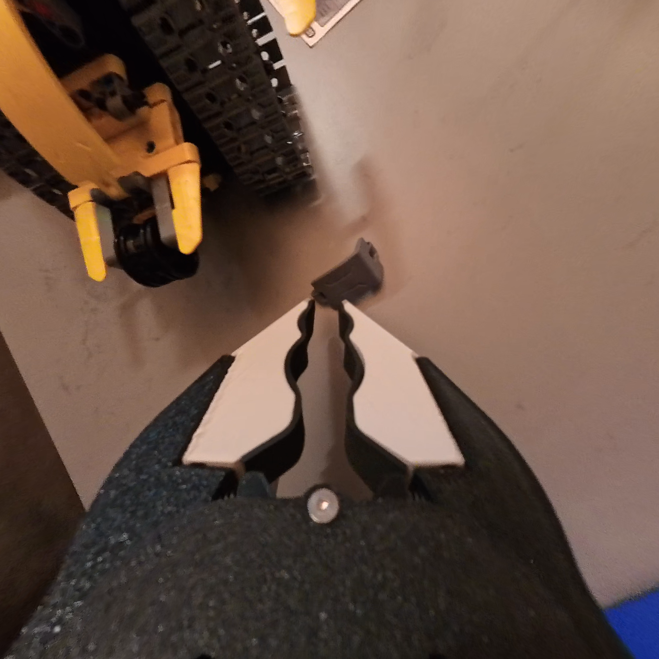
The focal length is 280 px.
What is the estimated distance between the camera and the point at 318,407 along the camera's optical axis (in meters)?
0.171

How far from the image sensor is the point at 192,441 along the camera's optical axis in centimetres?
6.7

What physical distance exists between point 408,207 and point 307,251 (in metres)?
0.068

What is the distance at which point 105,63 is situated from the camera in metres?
0.109

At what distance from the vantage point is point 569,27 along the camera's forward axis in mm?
152

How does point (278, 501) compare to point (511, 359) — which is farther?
point (511, 359)

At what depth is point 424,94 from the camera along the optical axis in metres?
0.169

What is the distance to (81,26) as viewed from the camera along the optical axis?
9.7 cm

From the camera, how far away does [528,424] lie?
144 mm

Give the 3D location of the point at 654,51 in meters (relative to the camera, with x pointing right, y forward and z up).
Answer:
(0.167, 0.142, 0.142)

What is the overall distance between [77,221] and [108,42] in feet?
0.245

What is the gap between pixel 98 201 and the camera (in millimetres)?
122

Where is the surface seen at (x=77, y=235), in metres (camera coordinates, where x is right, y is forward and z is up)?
(-0.210, 0.230, 0.078)

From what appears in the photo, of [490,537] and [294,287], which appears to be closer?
[490,537]

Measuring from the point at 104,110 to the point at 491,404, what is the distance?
22.6 centimetres

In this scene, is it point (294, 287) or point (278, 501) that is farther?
point (294, 287)

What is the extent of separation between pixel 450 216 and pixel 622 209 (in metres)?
0.081

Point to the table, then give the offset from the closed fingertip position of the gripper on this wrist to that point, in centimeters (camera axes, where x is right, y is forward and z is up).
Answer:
(499, 178), offset (9.6, 0.3, 7.1)
